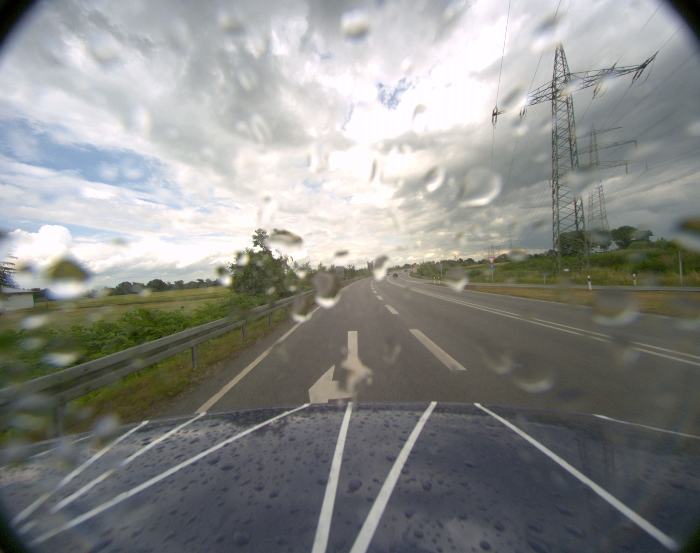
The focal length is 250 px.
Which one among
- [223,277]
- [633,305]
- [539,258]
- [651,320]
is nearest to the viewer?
[651,320]

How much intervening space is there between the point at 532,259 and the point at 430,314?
74.4 m

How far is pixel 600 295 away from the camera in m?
15.6

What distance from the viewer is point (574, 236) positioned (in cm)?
3360

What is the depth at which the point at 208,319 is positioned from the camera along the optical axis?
9.16 m

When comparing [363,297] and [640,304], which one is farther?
[363,297]

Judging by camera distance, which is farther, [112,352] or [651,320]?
[651,320]

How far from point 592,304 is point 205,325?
17176mm

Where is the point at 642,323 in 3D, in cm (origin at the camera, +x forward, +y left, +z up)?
(744, -883, -134)

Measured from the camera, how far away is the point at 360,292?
2408 cm

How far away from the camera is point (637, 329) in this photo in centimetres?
685

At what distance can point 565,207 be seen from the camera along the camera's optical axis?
3378cm

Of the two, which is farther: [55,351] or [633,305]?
[633,305]

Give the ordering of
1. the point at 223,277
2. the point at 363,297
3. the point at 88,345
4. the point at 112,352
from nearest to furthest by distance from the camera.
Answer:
the point at 112,352, the point at 88,345, the point at 363,297, the point at 223,277

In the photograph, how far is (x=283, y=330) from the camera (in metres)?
7.99

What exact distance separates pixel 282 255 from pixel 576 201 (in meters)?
60.3

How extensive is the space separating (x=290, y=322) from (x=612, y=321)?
35.3 feet

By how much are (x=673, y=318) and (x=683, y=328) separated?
1515 millimetres

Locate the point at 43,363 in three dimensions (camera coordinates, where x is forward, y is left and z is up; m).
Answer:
(5.26, 6.58, -1.79)

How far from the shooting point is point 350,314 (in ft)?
35.0

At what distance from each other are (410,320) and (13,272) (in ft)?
262

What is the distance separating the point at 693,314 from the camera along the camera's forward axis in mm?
8776

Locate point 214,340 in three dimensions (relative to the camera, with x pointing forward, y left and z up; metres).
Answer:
(4.79, 2.68, -1.20)
